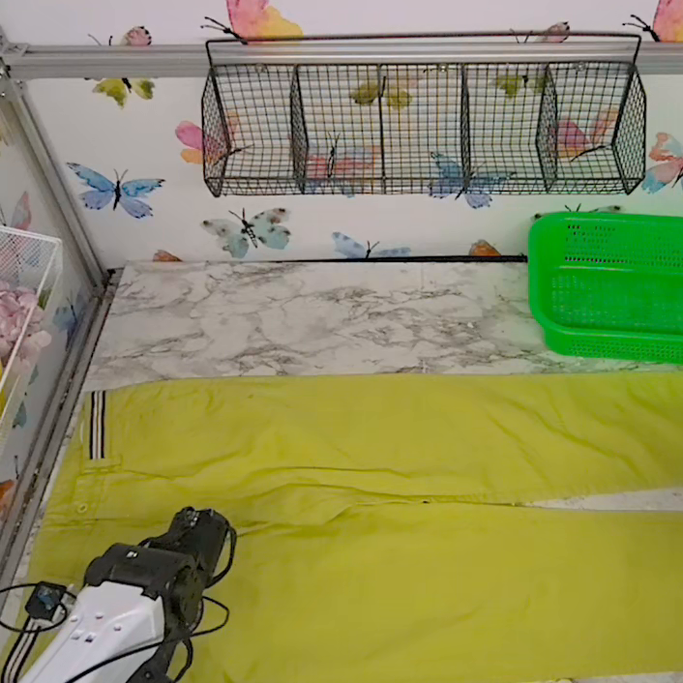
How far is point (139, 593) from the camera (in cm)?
57.3
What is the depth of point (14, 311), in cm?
70.8
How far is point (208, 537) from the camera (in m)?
0.716
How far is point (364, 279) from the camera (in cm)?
123.5
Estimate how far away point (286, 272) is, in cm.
124.9
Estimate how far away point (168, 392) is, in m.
1.072
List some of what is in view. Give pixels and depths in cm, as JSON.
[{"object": "green plastic basket", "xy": [660, 289], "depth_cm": 121.5}, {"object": "pink item in basket", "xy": [12, 316], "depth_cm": 70.1}]
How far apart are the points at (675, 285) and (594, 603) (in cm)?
58.0
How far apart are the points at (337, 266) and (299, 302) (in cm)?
10.0
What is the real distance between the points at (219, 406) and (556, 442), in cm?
48.4
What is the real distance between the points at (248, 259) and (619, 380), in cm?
64.8
